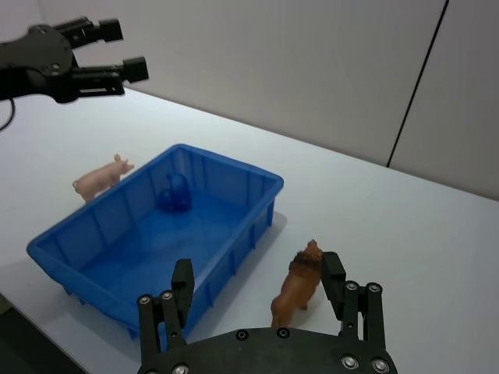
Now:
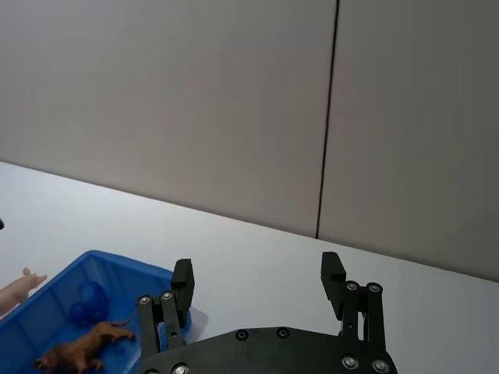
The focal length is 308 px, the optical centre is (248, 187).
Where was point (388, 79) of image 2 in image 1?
out of view
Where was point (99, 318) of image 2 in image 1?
[184, 206]
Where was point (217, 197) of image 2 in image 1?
[288, 118]
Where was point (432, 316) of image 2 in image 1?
out of view
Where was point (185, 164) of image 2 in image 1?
[261, 81]
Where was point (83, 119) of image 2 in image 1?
[158, 26]
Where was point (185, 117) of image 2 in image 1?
[272, 27]
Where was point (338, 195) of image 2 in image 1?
[423, 123]
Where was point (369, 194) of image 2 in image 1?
[459, 123]
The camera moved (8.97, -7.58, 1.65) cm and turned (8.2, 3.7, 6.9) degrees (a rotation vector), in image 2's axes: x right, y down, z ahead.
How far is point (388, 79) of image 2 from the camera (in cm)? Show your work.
In image 1: out of view, so can't triangulate
Depth by eye ≈ 38.9 cm
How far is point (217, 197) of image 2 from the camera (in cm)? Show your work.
In image 1: (288, 118)
Lens distortion: small
With the camera's turn undone = (288, 118) rotated by (-8.2, -3.7, -6.9) degrees = (262, 160)
Shift in x = 262 − 217 = 45 px
Pixels from centre = 262 − 248 = 14 px
Depth = (focal length × move right − pixels from centre × move ahead) ÷ shift = (308 × 8.97 − 14 × 1.65) ÷ 45 = (2762.76 − 23.1) ÷ 45 = 2739.66 ÷ 45 = 60.9 cm
